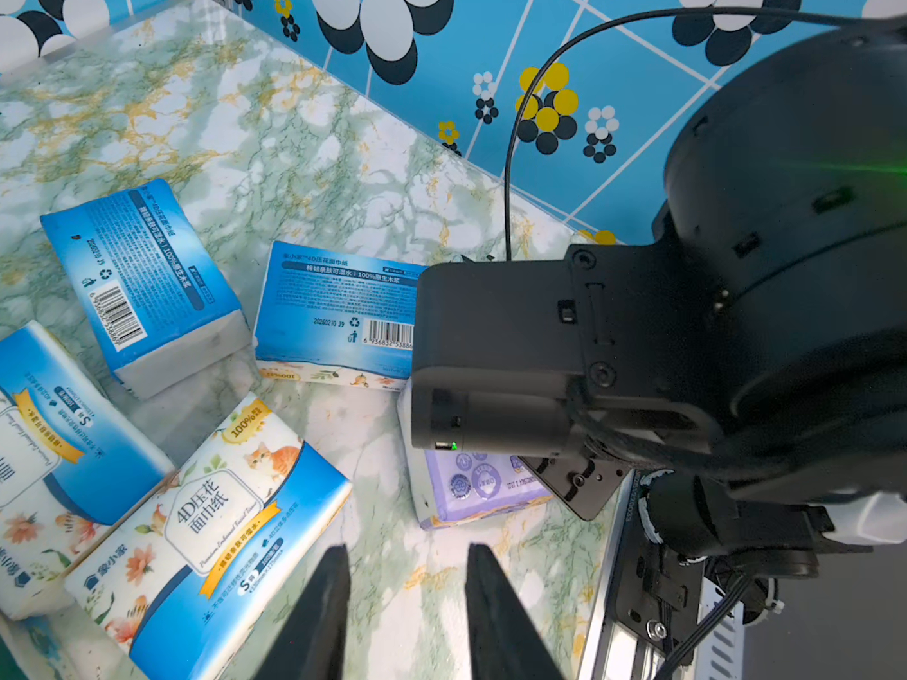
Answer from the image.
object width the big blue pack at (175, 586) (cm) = 8.8
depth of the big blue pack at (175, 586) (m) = 0.234
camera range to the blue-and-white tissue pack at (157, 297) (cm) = 30.3
